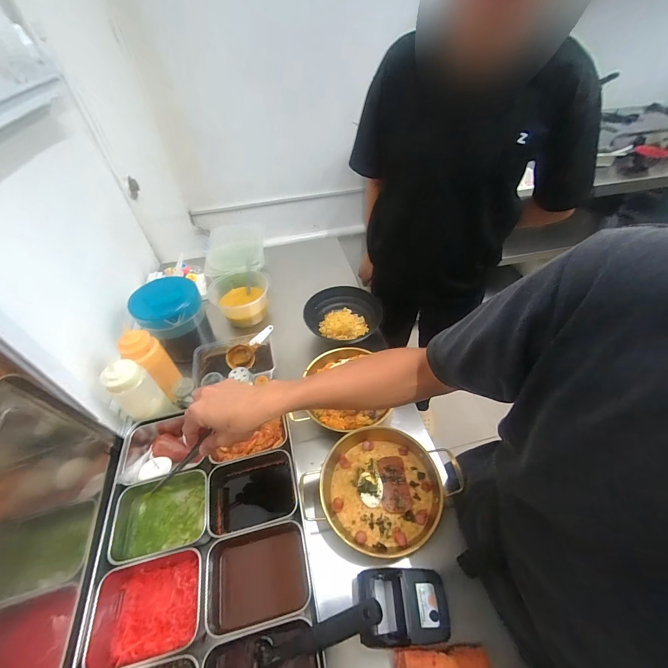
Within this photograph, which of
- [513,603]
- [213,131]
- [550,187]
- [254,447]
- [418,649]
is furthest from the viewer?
[213,131]

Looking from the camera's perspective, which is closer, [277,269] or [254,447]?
[254,447]

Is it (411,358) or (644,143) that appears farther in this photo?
(644,143)

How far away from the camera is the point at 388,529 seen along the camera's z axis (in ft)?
1.528

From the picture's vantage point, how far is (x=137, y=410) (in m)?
0.541

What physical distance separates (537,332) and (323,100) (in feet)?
4.315

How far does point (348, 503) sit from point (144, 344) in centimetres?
43.7

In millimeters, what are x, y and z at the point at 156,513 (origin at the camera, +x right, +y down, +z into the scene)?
(-283, 285, 494)

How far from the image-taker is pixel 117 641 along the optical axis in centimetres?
39.7

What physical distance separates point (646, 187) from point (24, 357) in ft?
7.063

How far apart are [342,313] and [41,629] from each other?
2.263 ft

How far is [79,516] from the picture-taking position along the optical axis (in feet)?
1.651

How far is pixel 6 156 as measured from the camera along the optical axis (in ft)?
2.064

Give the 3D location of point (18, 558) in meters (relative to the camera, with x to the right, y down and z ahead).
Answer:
(-0.448, 0.318, 0.440)

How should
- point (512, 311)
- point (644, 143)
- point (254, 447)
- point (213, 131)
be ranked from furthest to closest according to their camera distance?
point (644, 143)
point (213, 131)
point (254, 447)
point (512, 311)

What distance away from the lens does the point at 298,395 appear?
383 millimetres

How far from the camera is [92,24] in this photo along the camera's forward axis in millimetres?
1050

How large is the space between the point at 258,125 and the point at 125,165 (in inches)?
23.36

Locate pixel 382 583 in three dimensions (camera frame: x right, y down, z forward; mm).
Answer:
(64, 334, 414)

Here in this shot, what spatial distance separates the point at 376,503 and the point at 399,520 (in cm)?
4.0

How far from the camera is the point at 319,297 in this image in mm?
762

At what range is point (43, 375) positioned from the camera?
0.417m

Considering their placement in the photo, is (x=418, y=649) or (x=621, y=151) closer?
(x=418, y=649)
